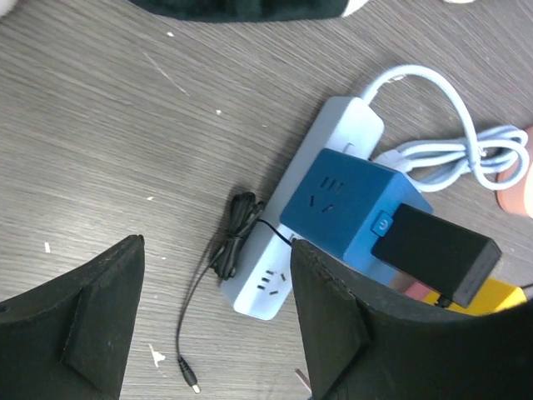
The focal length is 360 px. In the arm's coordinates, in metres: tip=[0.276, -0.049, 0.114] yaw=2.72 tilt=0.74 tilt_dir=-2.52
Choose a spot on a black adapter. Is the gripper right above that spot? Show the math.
Black adapter: at (449, 256)
Going straight down, the gripper lands at: (154, 194)
Offset right in the picture ≈ 0.110 m
Offset up in the picture ≈ -0.014 m
Picture right, in the arm's axes = (cos(yaw), sin(yaw)) = (cos(2.72), sin(2.72)) = (-0.912, 0.409)
Picture up, in the arm's axes = (-sin(yaw), cos(yaw)) = (-0.409, -0.912)
Move = offset right × picture right + offset up × picture up = 0.110 × (-0.912, 0.409) + (-0.014) × (-0.409, -0.912) = (-0.095, 0.058) m
New position = tip + move = (0.276, -0.049) + (-0.095, 0.058) = (0.181, 0.009) m
Distance to move = √((-0.095)² + 0.058²) = 0.111 m
Lined up (within 0.02 m)? 0.111 ≥ 0.02, so no
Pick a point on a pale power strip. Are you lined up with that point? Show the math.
Pale power strip: at (346, 131)
Going straight down, the gripper lands at: (154, 194)
Offset right in the picture ≈ 0.129 m
Offset up in the picture ≈ 0.039 m
Picture right, in the arm's axes = (cos(yaw), sin(yaw)) = (cos(2.72), sin(2.72)) = (-0.912, 0.409)
Picture up, in the arm's axes = (-sin(yaw), cos(yaw)) = (-0.409, -0.912)
Move = offset right × picture right + offset up × picture up = 0.129 × (-0.912, 0.409) + 0.039 × (-0.409, -0.912) = (-0.134, 0.017) m
New position = tip + move = (0.276, -0.049) + (-0.134, 0.017) = (0.142, -0.032) m
Distance to move = √((-0.134)² + 0.017²) = 0.135 m
Lined up (within 0.02 m)? 0.135 ≥ 0.02, so no
